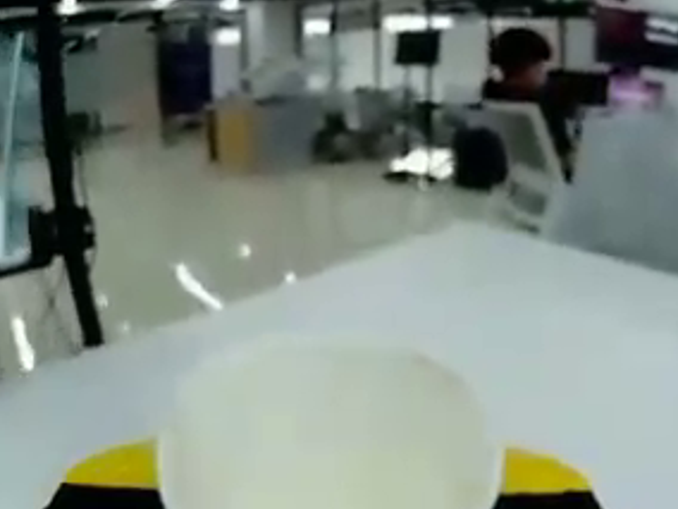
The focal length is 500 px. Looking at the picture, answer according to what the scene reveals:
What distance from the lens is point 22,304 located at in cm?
257.1

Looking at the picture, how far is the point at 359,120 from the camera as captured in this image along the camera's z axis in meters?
5.90

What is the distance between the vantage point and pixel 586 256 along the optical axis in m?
0.89

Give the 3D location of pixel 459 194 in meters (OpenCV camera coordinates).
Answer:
(1.142, -0.555, 4.668)

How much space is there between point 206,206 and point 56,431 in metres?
4.11

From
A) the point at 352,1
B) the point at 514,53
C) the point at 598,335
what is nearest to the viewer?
the point at 598,335

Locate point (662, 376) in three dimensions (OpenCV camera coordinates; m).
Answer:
(0.390, 0.152, 0.509)

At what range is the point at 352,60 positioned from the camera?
18.991ft

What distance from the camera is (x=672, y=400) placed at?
1.528ft

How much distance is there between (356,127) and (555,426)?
568.9cm

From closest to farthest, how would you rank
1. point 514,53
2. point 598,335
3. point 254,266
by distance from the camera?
point 598,335
point 514,53
point 254,266

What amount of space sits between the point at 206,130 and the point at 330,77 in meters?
1.63

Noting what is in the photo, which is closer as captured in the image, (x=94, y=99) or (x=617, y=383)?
(x=617, y=383)

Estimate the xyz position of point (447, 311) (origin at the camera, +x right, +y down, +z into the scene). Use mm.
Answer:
(155, 82, 707)

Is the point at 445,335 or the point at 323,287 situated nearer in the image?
the point at 445,335

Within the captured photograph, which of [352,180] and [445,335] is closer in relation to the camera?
[445,335]

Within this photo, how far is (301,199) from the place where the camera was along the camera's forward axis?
4.57m

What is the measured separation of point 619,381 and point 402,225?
336.7 cm

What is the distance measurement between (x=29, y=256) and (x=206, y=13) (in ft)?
19.09

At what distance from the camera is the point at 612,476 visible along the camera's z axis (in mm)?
378

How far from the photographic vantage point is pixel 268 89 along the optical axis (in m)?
5.70

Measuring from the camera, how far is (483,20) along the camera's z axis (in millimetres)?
5358

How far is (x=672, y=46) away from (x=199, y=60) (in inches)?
200.65
